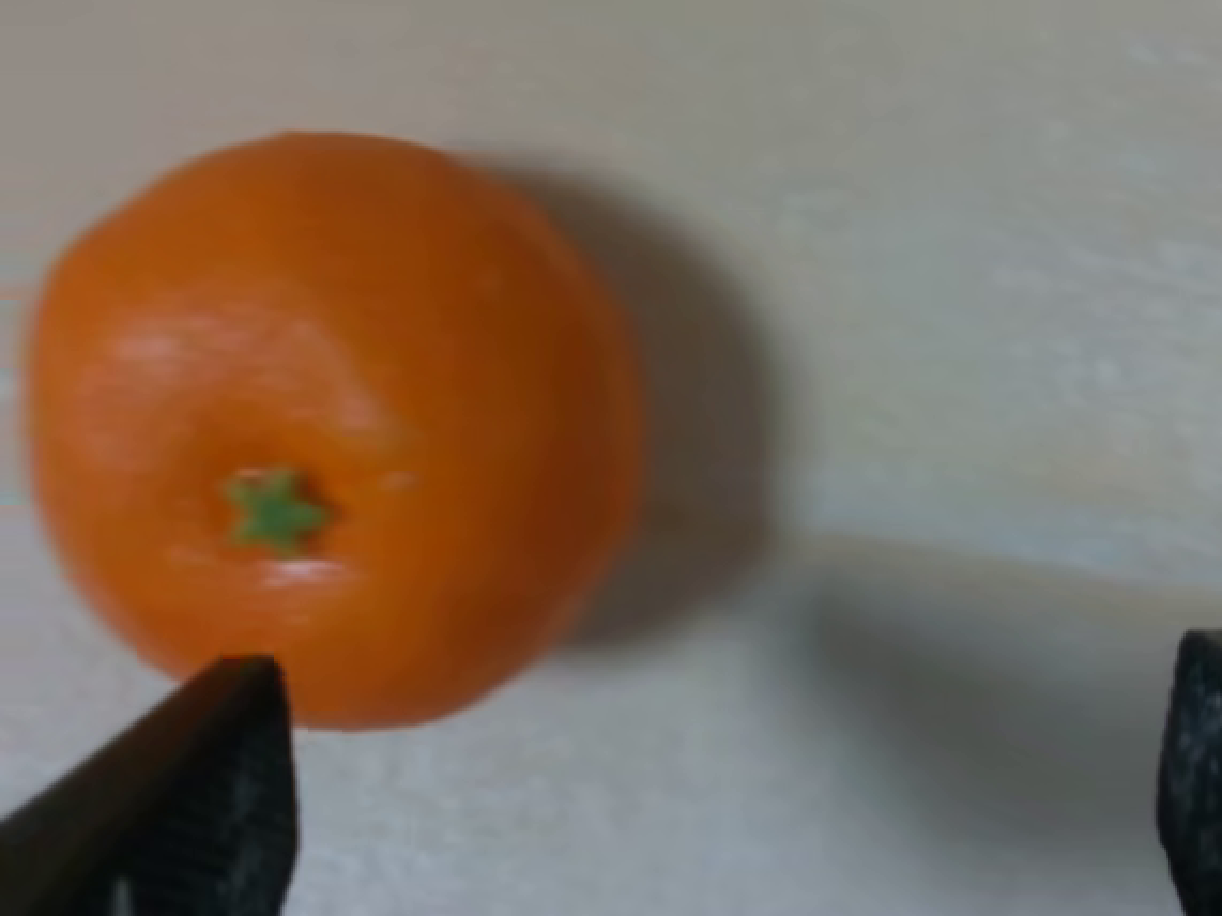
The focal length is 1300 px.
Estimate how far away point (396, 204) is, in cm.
15.3
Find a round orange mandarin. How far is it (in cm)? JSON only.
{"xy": [324, 424], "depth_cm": 14.2}
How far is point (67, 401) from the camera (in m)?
0.144
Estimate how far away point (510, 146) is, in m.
0.189
